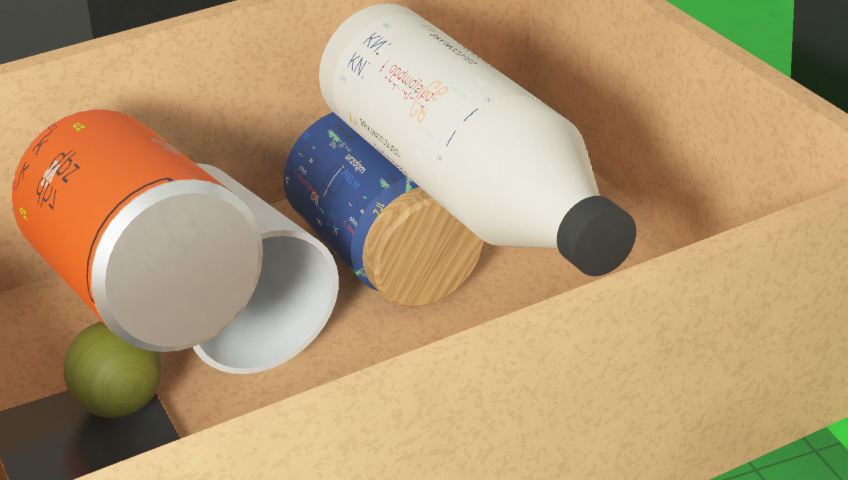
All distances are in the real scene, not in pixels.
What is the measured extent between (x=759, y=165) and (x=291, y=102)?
0.245 meters

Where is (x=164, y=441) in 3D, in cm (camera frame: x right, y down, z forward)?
(-11.2, 8.7, 71.5)

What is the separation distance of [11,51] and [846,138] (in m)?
2.456

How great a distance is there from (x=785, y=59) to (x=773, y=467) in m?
0.369

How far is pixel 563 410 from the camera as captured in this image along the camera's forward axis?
0.630 metres

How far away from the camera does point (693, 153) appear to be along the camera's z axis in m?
0.809

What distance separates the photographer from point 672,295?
0.629 meters

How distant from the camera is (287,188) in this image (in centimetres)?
83.3

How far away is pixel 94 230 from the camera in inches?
25.57

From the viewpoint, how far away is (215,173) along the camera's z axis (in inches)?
31.12

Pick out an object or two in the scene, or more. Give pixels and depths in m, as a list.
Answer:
- ball (110, 373): 0.702 m
- can (137, 229): 0.645 m

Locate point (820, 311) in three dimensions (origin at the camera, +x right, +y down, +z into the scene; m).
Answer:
(0.164, 0.030, 0.683)

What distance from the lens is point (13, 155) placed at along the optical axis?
0.789 m

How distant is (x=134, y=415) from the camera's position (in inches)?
28.75

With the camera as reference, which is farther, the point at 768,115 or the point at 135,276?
the point at 768,115

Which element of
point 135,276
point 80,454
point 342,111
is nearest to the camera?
point 135,276

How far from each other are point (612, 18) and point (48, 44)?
2291 millimetres

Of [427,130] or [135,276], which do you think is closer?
[135,276]
